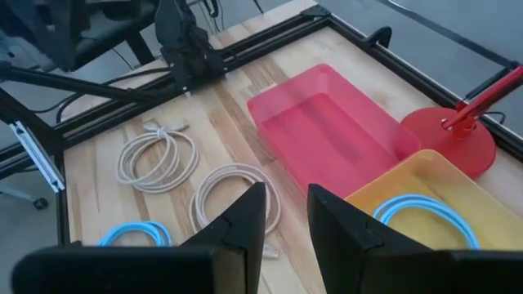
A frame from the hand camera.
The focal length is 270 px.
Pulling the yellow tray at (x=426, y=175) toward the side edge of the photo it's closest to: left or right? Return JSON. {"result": "right"}
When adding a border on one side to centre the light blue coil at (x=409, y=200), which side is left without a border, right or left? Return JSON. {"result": "left"}
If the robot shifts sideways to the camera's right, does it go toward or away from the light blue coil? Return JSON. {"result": "toward"}
